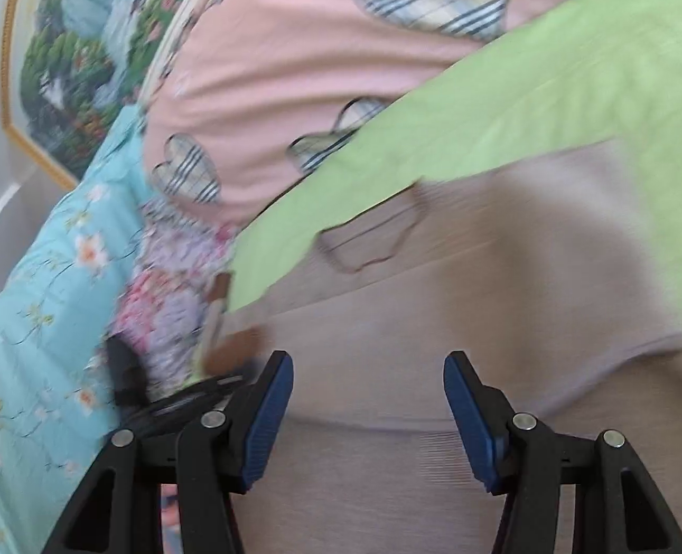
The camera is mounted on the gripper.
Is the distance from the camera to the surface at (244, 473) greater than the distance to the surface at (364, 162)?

No.

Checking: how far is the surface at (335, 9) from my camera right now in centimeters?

35.3 centimetres.

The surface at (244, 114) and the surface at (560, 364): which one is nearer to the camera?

The surface at (560, 364).

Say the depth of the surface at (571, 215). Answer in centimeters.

18.6 centimetres.

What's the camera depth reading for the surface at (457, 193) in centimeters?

30.3 centimetres.

